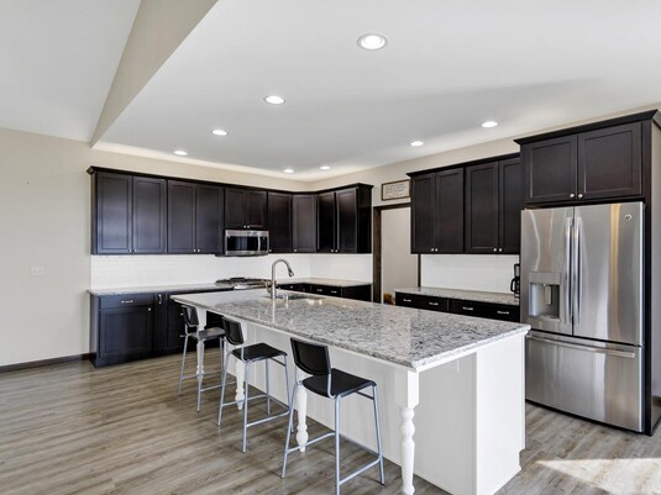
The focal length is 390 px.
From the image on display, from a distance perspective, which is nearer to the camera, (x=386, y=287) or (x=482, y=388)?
(x=482, y=388)

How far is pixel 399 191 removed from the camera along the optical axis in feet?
18.9

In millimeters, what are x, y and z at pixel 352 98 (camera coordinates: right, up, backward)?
(189, 1257, -3267)

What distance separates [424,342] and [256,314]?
4.51 ft

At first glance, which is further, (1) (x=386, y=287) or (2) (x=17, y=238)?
(1) (x=386, y=287)

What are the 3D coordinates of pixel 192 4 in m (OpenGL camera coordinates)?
(-0.81, 1.43, -2.29)

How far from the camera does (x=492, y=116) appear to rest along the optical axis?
373 cm

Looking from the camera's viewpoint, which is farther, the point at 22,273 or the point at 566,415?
the point at 22,273

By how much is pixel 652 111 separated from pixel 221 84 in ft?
10.7

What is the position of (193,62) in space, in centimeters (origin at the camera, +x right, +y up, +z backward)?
(-92, 125, -263)

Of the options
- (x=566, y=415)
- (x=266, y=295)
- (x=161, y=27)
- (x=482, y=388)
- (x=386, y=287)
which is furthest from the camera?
(x=386, y=287)

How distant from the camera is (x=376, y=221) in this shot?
20.3 feet

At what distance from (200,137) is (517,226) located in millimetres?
3639

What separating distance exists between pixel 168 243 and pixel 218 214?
2.77 feet

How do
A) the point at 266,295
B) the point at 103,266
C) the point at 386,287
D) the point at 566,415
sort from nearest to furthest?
the point at 566,415 → the point at 266,295 → the point at 103,266 → the point at 386,287

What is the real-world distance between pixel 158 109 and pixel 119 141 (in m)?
1.49

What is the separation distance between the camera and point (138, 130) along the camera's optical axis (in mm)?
4199

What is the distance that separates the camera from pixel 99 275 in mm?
5090

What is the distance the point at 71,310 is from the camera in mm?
4884

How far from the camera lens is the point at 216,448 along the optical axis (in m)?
2.77

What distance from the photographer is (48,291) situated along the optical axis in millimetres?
4740

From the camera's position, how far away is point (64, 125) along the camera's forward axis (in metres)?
4.60

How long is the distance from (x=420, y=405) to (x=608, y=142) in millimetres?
2614
